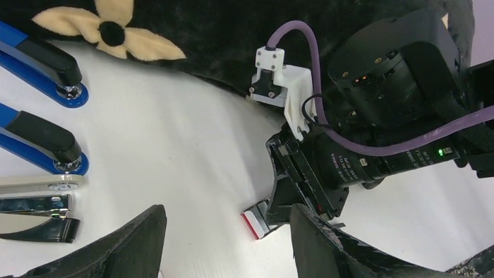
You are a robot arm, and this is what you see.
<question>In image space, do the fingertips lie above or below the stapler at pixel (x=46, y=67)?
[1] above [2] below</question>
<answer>2</answer>
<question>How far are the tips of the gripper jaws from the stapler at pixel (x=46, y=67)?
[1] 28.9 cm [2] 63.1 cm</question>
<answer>1</answer>
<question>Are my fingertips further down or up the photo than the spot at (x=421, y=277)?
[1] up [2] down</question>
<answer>1</answer>
